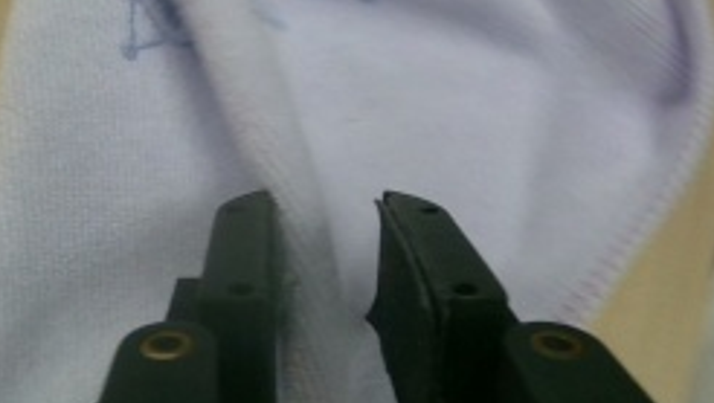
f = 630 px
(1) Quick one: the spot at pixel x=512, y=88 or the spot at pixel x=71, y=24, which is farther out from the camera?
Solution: The spot at pixel x=512, y=88, by depth.
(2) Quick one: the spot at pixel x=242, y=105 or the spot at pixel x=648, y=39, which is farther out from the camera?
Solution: The spot at pixel x=648, y=39, by depth.
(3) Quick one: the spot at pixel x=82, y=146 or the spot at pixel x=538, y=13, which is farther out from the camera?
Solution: The spot at pixel x=538, y=13, by depth.
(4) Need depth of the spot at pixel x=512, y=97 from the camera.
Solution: I'd estimate 5.3in.
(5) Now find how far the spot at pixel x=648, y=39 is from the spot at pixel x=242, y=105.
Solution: I get 3.9in.
